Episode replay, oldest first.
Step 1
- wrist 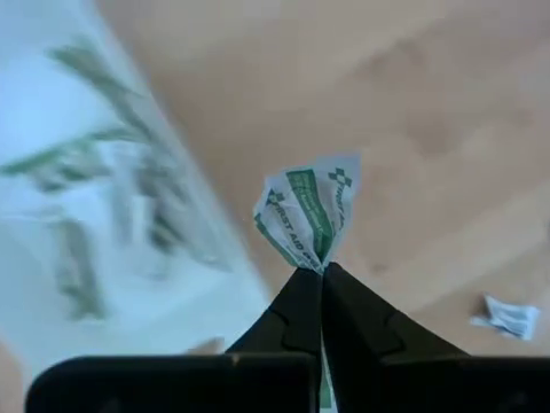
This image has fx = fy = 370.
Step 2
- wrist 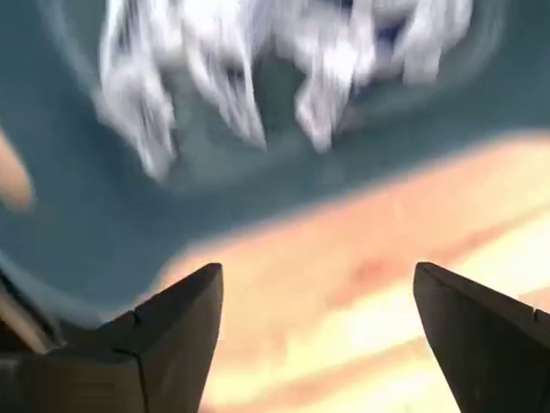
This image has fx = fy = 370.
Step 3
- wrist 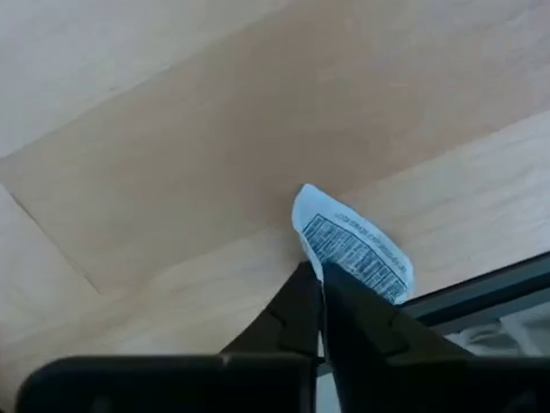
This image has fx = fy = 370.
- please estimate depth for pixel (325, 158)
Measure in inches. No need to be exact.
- 4 inches or so.
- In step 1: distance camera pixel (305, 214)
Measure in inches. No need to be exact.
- Around 4 inches.
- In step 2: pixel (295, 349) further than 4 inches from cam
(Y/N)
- Y
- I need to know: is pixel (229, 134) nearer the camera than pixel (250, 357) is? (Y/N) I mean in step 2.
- Y
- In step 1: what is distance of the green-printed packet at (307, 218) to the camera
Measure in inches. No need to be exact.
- The green-printed packet at (307, 218) sits about 4 inches away.
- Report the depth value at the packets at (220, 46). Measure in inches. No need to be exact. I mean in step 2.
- 6 inches or so.
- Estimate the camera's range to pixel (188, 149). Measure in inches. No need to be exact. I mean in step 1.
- Roughly 9 inches.
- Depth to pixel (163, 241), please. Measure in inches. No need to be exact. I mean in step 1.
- About 10 inches.
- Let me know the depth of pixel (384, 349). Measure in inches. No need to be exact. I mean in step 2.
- Depth: 9 inches.
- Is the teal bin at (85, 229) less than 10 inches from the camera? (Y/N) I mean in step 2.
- Y
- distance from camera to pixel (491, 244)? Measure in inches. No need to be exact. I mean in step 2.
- Approximately 7 inches.
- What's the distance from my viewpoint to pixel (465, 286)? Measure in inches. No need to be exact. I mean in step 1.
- I'd say 11 inches.
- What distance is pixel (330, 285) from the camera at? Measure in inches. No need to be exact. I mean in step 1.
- Pixel (330, 285) sits about 3 inches away.
